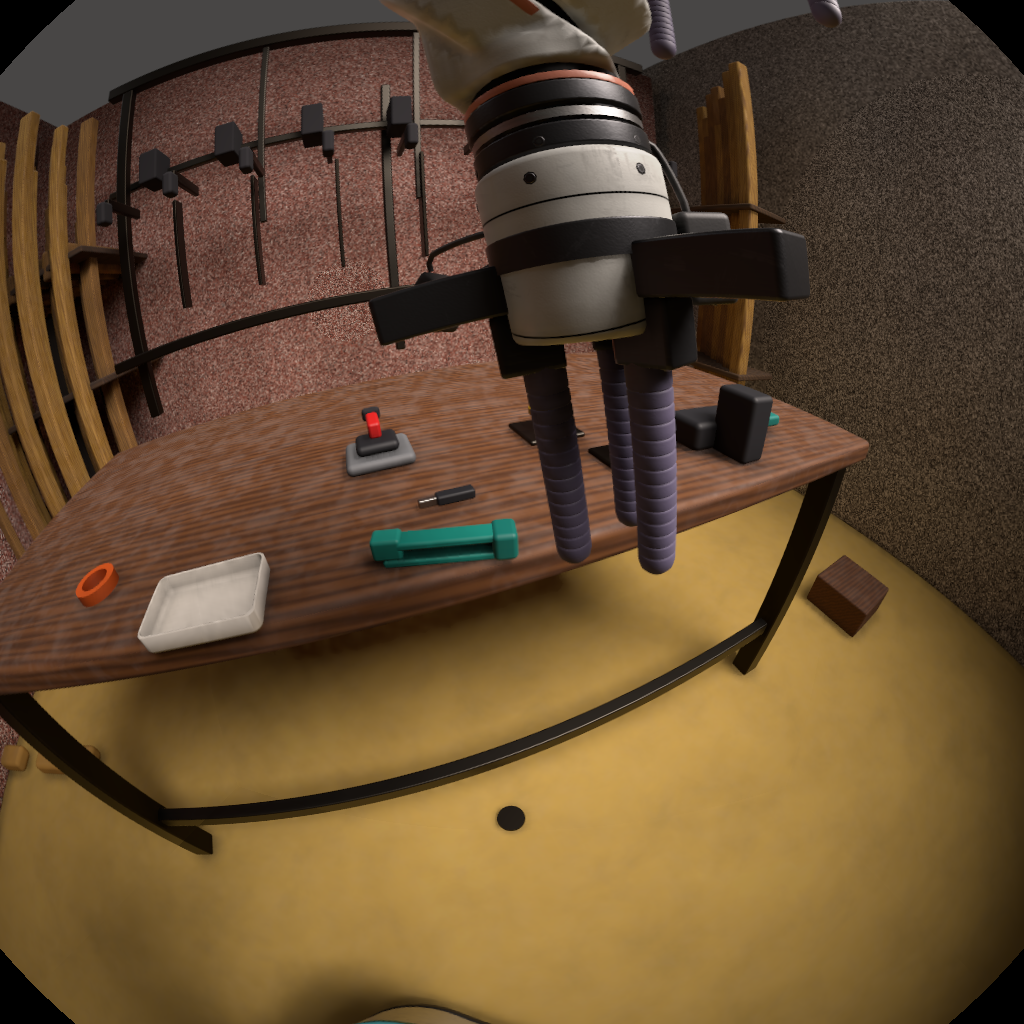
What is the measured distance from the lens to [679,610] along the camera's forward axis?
1.250 metres

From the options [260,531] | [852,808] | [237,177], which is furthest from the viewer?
[237,177]

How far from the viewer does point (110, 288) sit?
3.606 ft

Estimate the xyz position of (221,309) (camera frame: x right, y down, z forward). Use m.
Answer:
(-1.441, -1.004, 1.473)

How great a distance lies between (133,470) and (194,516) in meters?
0.460

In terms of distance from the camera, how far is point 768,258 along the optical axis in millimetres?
66

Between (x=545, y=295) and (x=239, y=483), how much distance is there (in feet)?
1.924

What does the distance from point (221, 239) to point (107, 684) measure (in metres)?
2.021

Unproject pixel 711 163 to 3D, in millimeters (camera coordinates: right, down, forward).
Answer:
(1041, -1818, 1375)

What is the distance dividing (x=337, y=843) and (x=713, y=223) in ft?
3.648

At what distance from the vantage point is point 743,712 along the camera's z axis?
2.932 ft

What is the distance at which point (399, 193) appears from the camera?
60.43 inches

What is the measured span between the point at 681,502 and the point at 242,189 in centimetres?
228.4

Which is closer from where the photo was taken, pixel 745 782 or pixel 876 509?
pixel 745 782

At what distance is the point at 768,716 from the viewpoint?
0.866 metres

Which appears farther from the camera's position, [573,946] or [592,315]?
[573,946]

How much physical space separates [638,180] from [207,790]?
1338mm

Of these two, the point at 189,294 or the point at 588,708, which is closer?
the point at 588,708

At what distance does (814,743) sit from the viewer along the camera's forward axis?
2.485 feet

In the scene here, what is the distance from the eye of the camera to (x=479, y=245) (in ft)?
6.000

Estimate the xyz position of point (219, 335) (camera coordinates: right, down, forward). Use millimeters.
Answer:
(-1053, -635, 1098)

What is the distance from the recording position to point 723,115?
1067 mm

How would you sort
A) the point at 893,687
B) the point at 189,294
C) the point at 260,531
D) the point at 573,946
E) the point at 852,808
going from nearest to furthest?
the point at 260,531 < the point at 573,946 < the point at 852,808 < the point at 893,687 < the point at 189,294
